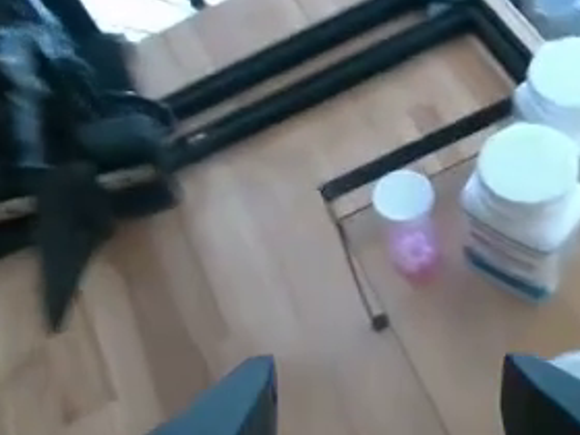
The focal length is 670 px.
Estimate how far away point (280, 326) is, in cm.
51.2
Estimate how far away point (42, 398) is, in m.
0.523
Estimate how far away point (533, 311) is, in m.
0.324
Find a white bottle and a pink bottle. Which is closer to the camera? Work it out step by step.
White bottle: pixel (523, 193), depth ~ 25.8 cm
Pink bottle: pixel (402, 191), depth ~ 33.7 cm
Comparison: 25.8 < 33.7
Answer: white bottle
